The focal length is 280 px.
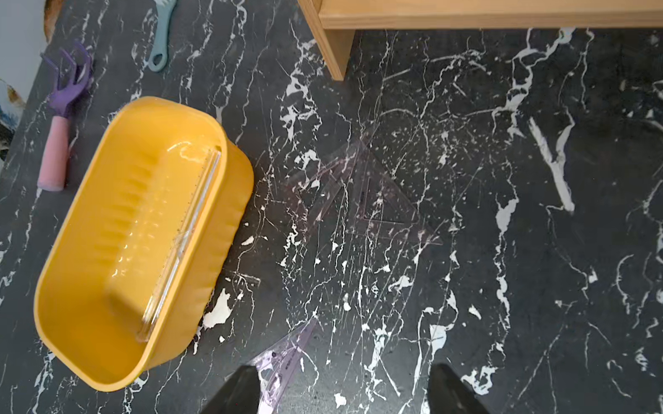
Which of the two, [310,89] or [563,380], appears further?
[310,89]

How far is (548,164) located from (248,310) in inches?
12.12

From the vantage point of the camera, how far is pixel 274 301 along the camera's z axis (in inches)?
11.30

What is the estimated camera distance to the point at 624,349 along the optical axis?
0.621ft

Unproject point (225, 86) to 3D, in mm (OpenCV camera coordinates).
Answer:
(-134, -142, 373)

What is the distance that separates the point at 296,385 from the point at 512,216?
0.788 ft

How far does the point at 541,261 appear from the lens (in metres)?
0.218

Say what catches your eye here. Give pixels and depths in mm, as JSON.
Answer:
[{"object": "set square", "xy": [285, 351], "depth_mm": 270}]

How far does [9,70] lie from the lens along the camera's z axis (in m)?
0.536

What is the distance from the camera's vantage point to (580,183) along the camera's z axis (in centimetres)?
22.1

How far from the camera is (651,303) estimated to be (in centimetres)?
19.0

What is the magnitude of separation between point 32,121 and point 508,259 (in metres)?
0.712

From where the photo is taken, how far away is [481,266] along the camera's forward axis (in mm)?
231

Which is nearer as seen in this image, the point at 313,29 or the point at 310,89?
the point at 313,29

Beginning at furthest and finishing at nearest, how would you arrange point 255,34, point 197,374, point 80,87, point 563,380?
point 80,87
point 255,34
point 197,374
point 563,380

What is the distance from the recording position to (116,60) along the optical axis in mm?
456

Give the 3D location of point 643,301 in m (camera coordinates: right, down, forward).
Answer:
(0.227, 0.064, 0.192)

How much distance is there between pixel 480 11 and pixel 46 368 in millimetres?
591
